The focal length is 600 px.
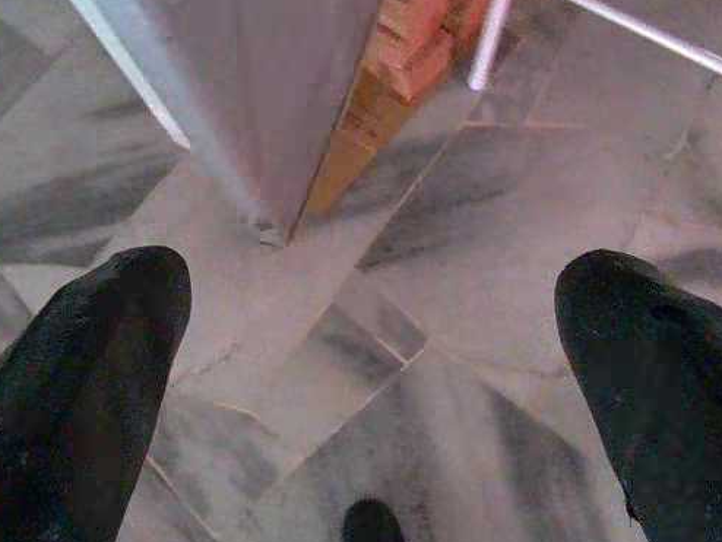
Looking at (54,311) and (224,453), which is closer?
(54,311)

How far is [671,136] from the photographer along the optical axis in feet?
2.656

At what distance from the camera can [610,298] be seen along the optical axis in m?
0.088

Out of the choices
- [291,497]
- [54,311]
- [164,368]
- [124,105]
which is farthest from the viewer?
[124,105]

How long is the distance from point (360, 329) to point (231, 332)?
16.8 centimetres

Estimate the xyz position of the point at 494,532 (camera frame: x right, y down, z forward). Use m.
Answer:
(0.150, 0.295, 0.691)

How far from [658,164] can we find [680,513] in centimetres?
82.8

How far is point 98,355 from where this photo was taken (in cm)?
6.7

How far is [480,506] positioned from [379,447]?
0.131m

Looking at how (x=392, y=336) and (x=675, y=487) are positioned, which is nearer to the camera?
(x=675, y=487)

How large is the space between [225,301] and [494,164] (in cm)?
40.7

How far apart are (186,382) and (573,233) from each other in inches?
21.02

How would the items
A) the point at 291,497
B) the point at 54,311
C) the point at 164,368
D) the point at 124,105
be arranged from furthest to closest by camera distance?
the point at 124,105 → the point at 291,497 → the point at 164,368 → the point at 54,311

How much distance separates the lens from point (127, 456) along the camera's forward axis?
7.5 cm

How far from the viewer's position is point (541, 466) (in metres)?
0.707

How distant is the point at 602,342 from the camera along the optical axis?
0.089 meters

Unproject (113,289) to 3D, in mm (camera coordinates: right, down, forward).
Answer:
(-32, 2, 76)

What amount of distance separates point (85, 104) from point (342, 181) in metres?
0.436

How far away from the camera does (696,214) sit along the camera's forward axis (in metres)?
0.775

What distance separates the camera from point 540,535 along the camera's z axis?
2.257ft

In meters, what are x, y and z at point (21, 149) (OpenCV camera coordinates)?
(-0.528, -0.188, 0.891)

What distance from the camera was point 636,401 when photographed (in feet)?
0.262
